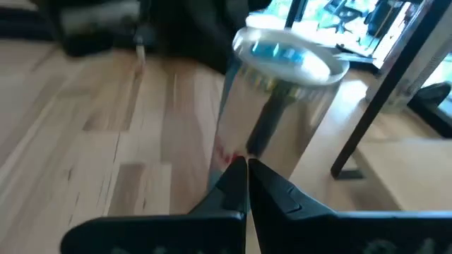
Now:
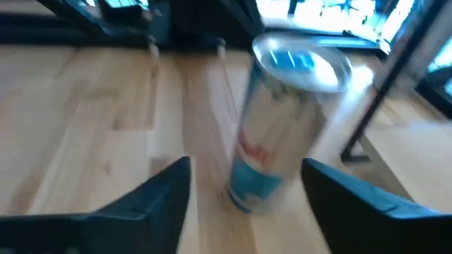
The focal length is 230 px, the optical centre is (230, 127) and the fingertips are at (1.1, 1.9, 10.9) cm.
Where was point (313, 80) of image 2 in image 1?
[297, 72]
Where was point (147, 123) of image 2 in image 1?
[123, 126]
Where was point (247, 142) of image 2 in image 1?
[223, 148]
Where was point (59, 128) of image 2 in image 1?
[22, 125]
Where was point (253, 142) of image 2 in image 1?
[229, 147]
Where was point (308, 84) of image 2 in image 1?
[290, 75]
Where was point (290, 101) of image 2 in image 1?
[269, 94]
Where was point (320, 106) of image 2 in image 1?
[306, 103]
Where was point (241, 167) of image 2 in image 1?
[217, 176]
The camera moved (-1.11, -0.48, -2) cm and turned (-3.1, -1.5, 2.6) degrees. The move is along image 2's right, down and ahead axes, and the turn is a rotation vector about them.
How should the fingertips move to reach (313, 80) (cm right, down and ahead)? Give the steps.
Same point in image 1: (297, 72)
Lens distortion: small
With the camera's turn undone = (297, 72) rotated by (3.1, 1.5, -2.6) degrees = (302, 55)
Disparity in y = 55 - 80 = -25 px
Pixels from centre = 55 - 127 = -72 px
Depth = (focal length × move down - pixels from centre × move ahead) / disparity = (230 × (-0.48) - (-72) × (-2)) / (-25) = (-110.4 - 144) / (-25) = -254.4 / (-25) = 10.2 cm
Right of the camera = (x - centre x) × depth / focal length = (313 - 230) × 10.2 / 230 = 3.7 cm
Down from the camera = (y - centre y) × depth / focal length = (80 - 127) × 10.2 / 230 = -2.1 cm
Offset = (right, down, depth) - fingertips = (3.7, -2.1, 10.2) - (1.1, 1.9, 10.9) = (2.6, -4.0, -0.7) cm
Between the fingers? no
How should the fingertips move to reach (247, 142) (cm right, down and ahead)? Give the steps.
Same point in image 1: (223, 148)
Lens distortion: small
With the camera's turn undone = (223, 148) rotated by (3.1, 1.5, -2.6) degrees = (230, 136)
Disparity in x = 230 - 247 = -17 px
Pixels from centre = 230 - 230 = 0 px
Depth = (focal length × move right - pixels from centre × move ahead) / disparity = (230 × (-1.11) - 0 × (-2)) / (-17) = (-255.3 - 0) / (-17) = -255.3 / (-17) = 15.0 cm
Right of the camera = (x - centre x) × depth / focal length = (247 - 230) × 15.0 / 230 = 1.1 cm
Down from the camera = (y - centre y) × depth / focal length = (142 - 127) × 15.0 / 230 = 1.0 cm
Offset = (right, down, depth) - fingertips = (1.1, 1.0, 15.0) - (1.1, 1.9, 10.9) = (0.0, -0.9, 4.1) cm
Between the fingers? no
